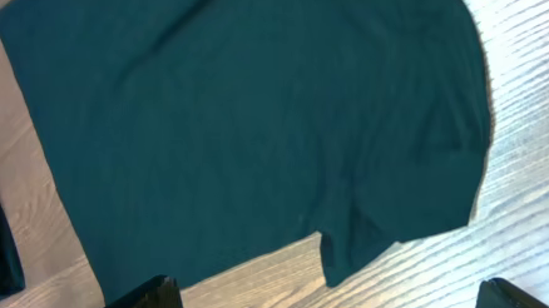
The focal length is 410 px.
the dark cloth at pixel (251, 74) L-R distance from jaws = 84 mm to the left.
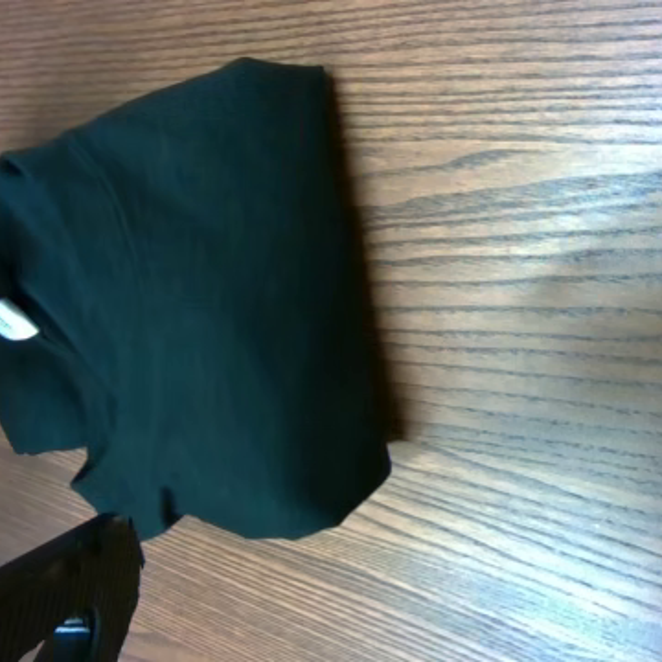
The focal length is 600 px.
the dark cloth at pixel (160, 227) L-R distance from jaws = 94 mm to the left.
